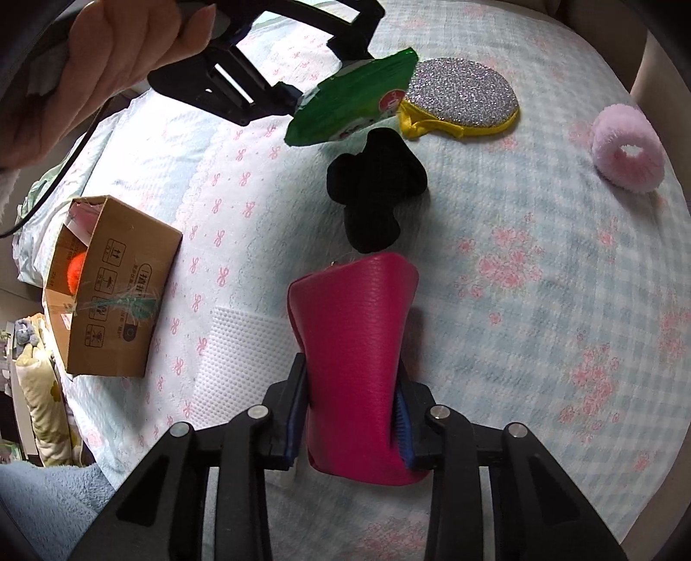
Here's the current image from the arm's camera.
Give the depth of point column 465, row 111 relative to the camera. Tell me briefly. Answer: Looks like 14.1 cm.
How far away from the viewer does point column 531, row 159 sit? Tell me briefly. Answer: Roughly 13.3 cm.
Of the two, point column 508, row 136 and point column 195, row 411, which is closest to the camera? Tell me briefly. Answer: Point column 508, row 136, I think.
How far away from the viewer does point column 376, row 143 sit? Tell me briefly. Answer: Estimated at 13.4 cm.
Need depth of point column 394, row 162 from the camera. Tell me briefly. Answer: It's roughly 13.1 cm from the lens.
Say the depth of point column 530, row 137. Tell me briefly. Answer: The camera is 13.5 cm from point column 530, row 137.
